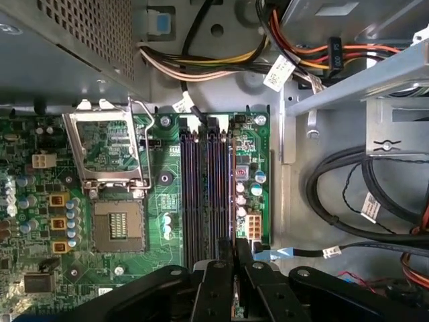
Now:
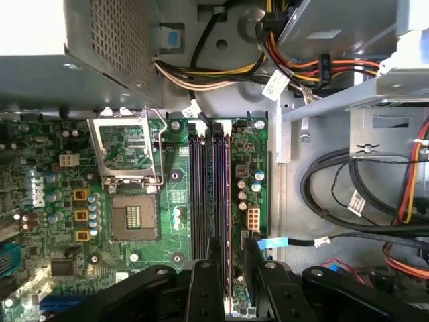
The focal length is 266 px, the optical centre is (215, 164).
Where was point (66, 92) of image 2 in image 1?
[25, 76]
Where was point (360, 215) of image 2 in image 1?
[374, 221]
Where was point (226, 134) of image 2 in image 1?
[223, 130]
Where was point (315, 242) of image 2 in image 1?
[324, 253]
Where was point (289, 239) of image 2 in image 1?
[295, 250]
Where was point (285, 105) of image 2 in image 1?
[289, 98]
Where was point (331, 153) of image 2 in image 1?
[342, 151]
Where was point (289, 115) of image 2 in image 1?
[294, 107]
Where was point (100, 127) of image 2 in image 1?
[78, 123]
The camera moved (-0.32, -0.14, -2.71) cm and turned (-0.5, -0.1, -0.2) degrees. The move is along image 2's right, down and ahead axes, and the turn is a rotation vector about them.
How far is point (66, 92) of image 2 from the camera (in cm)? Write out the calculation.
Same point in image 1: (25, 76)
Lens distortion: small
Corrected for the turn = (25, 76) rotated by (0.5, 0.1, 0.2) degrees = (25, 73)
Shift in x = 25 - 66 = -41 px
Pixels from centre = 25 - 215 = -190 px
Depth = (focal length · move right - pixels from centre · move ahead) / shift = (266 · (-0.32) - (-190) · (-2.71)) / (-41) = (-85.12 - 514.9) / (-41) = -600.02 / (-41) = 14.6 cm
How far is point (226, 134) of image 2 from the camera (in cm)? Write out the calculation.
Same point in image 1: (223, 130)
Lens distortion: small
Corrected for the turn = (223, 130) rotated by (0.5, 0.1, 0.2) degrees = (224, 128)
Shift in y = 128 - 134 = -6 px, too small to triangulate
Depth ≈ 21.4 cm
